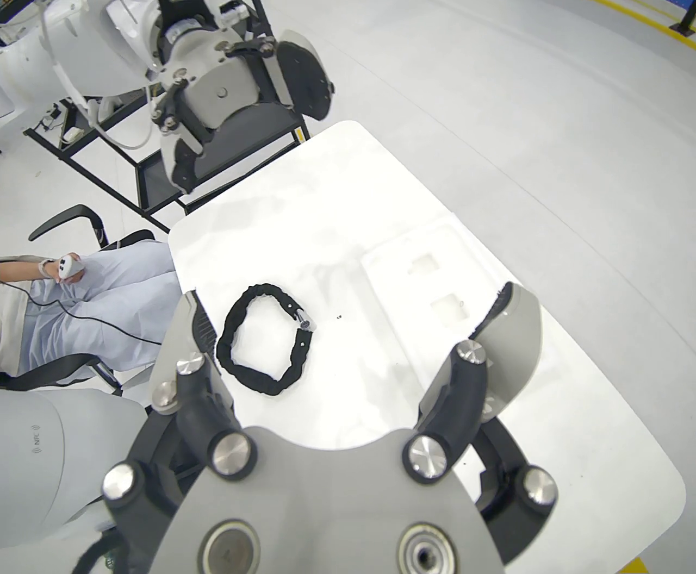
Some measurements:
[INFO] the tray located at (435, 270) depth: 47 cm.
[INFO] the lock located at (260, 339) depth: 53 cm.
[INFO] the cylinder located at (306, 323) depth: 49 cm.
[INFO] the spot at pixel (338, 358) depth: 48 cm.
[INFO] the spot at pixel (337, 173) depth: 65 cm.
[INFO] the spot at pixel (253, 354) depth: 52 cm.
